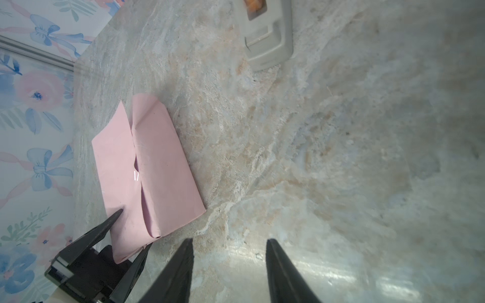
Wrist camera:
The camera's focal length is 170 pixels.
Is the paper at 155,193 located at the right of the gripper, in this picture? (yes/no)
No.
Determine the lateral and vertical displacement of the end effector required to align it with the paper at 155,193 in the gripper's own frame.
Left 91 millimeters / down 54 millimeters.
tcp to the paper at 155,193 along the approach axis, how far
110 millimeters.
